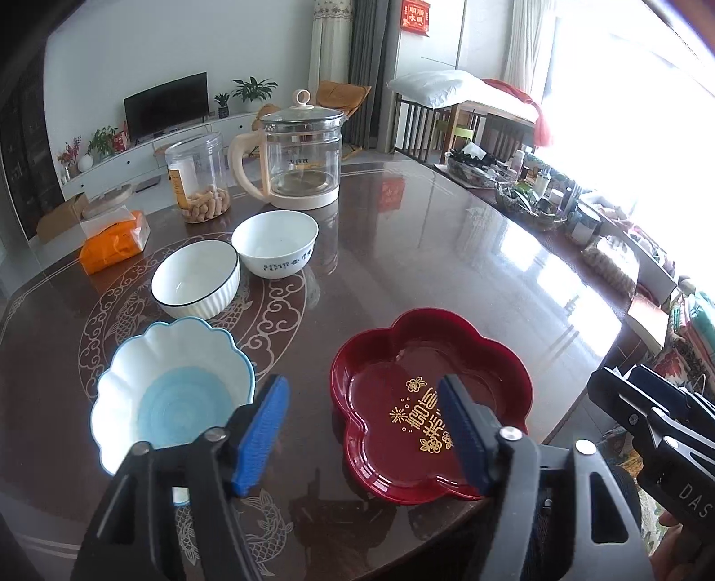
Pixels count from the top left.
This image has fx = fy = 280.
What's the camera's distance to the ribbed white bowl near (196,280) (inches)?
11.9 in.

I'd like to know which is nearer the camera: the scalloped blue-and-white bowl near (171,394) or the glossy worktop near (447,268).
The scalloped blue-and-white bowl.

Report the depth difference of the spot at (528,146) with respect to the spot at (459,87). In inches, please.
34.2 in.

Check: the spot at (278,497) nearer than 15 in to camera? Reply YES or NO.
YES.

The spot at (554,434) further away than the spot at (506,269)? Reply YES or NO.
NO.

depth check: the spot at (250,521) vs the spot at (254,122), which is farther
The spot at (254,122).

